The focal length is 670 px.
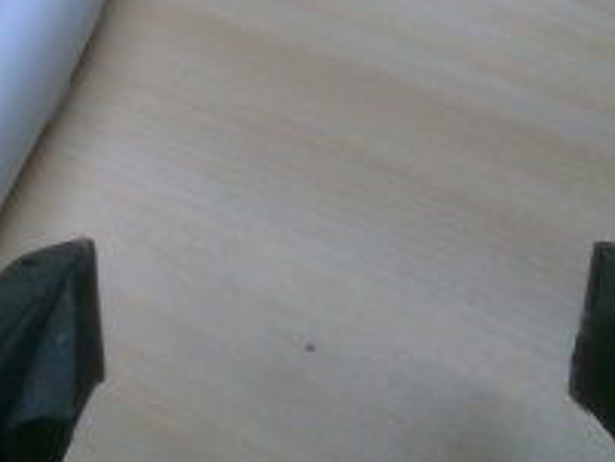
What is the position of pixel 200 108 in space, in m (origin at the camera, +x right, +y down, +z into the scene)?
(-0.027, -0.030, 0.165)

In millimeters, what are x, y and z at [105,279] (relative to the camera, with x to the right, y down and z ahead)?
(-45, 11, 146)

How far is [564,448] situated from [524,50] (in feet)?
0.32

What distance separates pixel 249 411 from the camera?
134 millimetres

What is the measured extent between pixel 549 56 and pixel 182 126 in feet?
0.31

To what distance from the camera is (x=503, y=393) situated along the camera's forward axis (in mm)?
137

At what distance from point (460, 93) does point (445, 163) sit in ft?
0.07

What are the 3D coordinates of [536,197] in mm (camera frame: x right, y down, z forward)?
(52, -8, 155)

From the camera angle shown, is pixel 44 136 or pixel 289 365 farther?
pixel 44 136

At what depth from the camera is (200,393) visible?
136 mm

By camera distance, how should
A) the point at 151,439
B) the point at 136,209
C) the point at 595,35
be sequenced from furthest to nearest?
the point at 595,35, the point at 136,209, the point at 151,439

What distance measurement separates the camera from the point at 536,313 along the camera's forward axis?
0.14 m

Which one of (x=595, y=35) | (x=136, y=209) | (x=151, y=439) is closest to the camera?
(x=151, y=439)

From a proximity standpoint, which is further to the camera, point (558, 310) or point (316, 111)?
point (316, 111)

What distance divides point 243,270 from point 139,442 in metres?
0.04

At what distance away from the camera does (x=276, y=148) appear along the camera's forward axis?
160 mm

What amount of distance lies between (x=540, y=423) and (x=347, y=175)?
0.07 metres

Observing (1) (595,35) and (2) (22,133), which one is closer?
(2) (22,133)

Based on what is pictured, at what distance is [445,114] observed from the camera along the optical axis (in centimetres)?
16.4

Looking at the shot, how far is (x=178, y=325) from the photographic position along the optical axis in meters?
0.14

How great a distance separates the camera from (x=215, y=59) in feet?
0.56

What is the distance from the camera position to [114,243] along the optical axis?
14.9 centimetres

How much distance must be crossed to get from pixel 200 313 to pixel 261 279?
0.01m
